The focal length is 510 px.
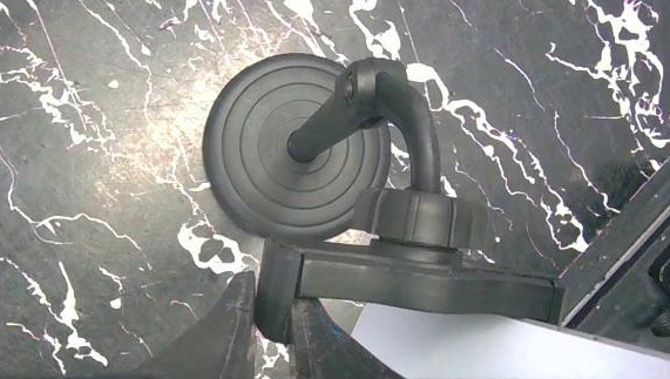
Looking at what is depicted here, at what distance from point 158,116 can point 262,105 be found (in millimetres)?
61

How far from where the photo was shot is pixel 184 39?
298 mm

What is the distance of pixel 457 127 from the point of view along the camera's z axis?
34.9 centimetres

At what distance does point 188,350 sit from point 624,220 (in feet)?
1.25

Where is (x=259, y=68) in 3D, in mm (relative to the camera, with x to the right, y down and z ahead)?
(-44, -70, 298)

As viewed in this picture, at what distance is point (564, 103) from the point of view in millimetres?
375

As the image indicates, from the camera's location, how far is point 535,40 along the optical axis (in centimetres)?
37.0

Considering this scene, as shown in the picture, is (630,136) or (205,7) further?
(630,136)

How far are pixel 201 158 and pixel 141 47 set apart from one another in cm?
7.2

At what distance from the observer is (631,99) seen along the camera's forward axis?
1.287ft

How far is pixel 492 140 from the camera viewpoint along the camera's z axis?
1.170 feet

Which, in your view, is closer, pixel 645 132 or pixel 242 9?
pixel 242 9

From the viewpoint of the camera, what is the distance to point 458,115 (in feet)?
1.15

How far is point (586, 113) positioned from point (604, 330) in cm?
15.6

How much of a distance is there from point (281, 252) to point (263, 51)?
22.0 cm

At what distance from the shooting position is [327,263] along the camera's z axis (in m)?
0.12

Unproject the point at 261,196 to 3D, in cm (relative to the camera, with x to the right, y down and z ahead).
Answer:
(-4.4, 0.4, 29.7)

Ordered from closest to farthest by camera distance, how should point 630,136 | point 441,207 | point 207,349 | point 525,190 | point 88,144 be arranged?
point 207,349, point 441,207, point 88,144, point 525,190, point 630,136

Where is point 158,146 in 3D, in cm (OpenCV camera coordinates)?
(-10.3, -2.5, 29.0)

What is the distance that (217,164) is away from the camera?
0.955ft

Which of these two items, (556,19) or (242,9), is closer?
(242,9)

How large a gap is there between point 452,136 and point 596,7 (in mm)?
145

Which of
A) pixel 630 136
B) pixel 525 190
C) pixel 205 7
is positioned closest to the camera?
pixel 205 7
